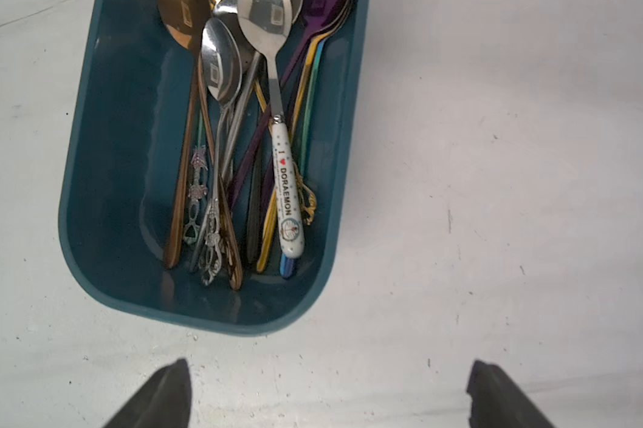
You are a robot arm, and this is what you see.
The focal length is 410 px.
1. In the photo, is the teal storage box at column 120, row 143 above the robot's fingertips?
Yes.
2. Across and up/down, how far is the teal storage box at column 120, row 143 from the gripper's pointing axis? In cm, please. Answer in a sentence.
Shift 14.0 centimeters to the left and 2.7 centimeters down.
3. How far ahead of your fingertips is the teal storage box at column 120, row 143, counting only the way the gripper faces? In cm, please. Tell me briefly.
Still 18.2 centimeters.
